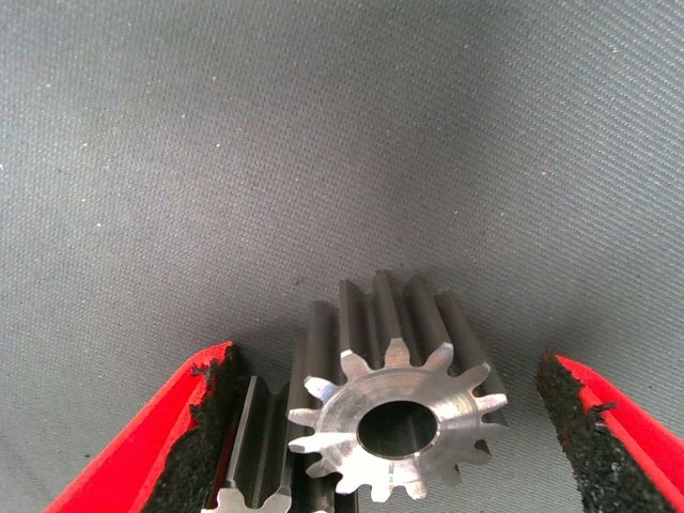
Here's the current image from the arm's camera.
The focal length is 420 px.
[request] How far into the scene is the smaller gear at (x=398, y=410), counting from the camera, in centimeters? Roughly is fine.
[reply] 8 cm.
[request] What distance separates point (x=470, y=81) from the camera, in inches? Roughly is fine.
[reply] 3 in.
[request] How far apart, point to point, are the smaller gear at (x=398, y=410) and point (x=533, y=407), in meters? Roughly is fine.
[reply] 0.05 m.
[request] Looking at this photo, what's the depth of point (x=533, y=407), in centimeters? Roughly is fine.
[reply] 11 cm.
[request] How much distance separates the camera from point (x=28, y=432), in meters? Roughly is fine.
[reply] 0.11 m.
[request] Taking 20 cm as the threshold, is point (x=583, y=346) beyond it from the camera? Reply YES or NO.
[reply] NO.
